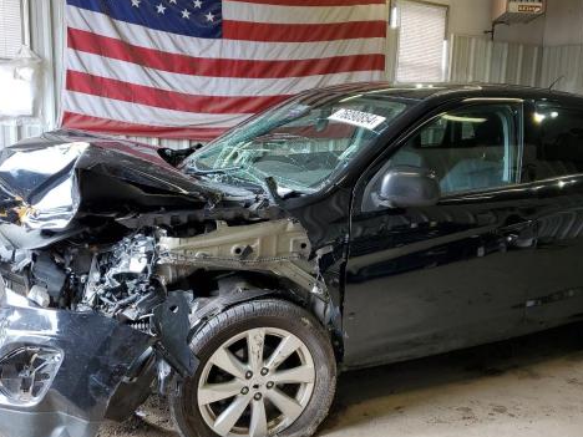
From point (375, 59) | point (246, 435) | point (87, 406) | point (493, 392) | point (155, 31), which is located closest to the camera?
point (87, 406)

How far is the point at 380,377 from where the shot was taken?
3493 millimetres

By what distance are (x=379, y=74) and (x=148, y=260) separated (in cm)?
545

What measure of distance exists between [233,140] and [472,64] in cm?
587

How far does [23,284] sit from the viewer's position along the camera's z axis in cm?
263

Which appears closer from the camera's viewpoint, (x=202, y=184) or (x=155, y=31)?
(x=202, y=184)

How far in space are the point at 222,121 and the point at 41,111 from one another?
1673 mm

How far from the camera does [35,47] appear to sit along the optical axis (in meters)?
5.69

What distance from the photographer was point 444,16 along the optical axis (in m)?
8.21

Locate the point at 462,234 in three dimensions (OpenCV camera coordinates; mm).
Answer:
(818, 77, 2946)

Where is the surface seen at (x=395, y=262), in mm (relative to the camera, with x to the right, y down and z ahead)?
(470, 197, 2799)

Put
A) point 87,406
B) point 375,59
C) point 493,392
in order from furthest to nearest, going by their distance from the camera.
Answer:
point 375,59 → point 493,392 → point 87,406

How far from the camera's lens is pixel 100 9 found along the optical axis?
18.8 feet

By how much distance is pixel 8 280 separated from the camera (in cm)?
268

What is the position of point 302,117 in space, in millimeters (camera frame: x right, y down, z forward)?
(60, -555, 3467)

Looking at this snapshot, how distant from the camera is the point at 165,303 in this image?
2457 mm

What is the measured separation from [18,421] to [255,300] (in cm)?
96

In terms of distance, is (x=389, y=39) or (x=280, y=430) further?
(x=389, y=39)

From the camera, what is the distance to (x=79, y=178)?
2371mm

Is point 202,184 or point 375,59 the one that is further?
point 375,59

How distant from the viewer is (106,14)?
5.78 meters

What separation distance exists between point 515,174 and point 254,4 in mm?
4080

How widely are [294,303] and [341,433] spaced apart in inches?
27.5
